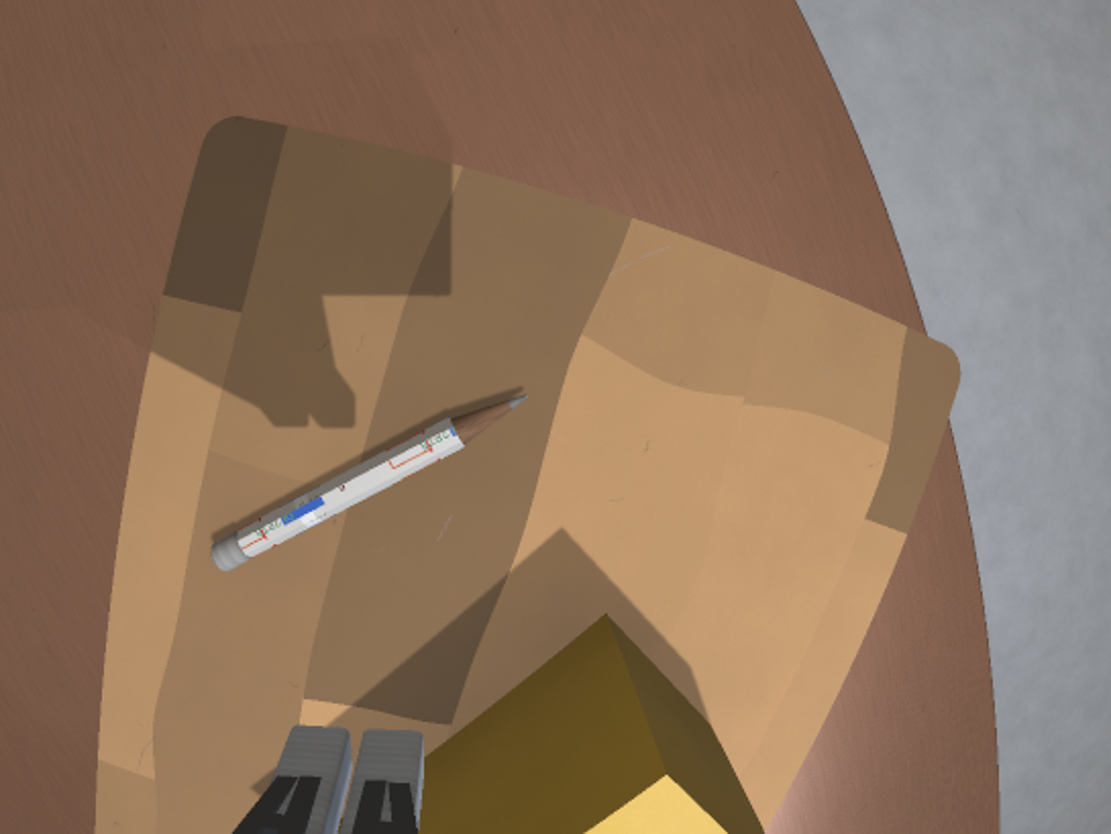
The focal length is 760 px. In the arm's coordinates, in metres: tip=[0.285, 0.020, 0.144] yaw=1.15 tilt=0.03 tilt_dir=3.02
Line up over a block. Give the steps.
Block: at (586, 830)
Where the gripper would land: (414, 543)
Offset right in the image ~ 0.045 m
Offset up in the image ~ -0.038 m
Image right, in the arm's axes = (cos(yaw), sin(yaw)) = (cos(1.15), sin(1.15)) = (0.408, 0.913)
Image up, in the arm's axes = (-sin(yaw), cos(yaw)) = (-0.913, 0.408)
Move = offset right * image right + offset up * image up = 0.045 * (0.408, 0.913) + (-0.038) * (-0.913, 0.408) = (0.053, 0.026) m
New position = tip + move = (0.285, 0.020) + (0.053, 0.026) = (0.338, 0.046) m
Length of the move = sqrt(0.053**2 + 0.026**2) = 0.059 m
Lined up before moving (within 0.02 m)? 0.059 >= 0.02, so no
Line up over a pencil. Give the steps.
Pencil: at (355, 484)
Where the gripper would land: (414, 543)
Offset right in the image ~ -0.016 m
Offset up in the image ~ 0.020 m
Image right, in the arm's axes = (cos(yaw), sin(yaw)) = (cos(1.15), sin(1.15)) = (0.408, 0.913)
Image up, in the arm's axes = (-sin(yaw), cos(yaw)) = (-0.913, 0.408)
Move = offset right * image right + offset up * image up = -0.016 * (0.408, 0.913) + 0.020 * (-0.913, 0.408) = (-0.025, -0.006) m
New position = tip + move = (0.285, 0.020) + (-0.025, -0.006) = (0.260, 0.014) m
Length of the move = sqrt((-0.025)**2 + (-0.006)**2) = 0.026 m
Lined up before moving (within 0.02 m)? 0.026 >= 0.02, so no
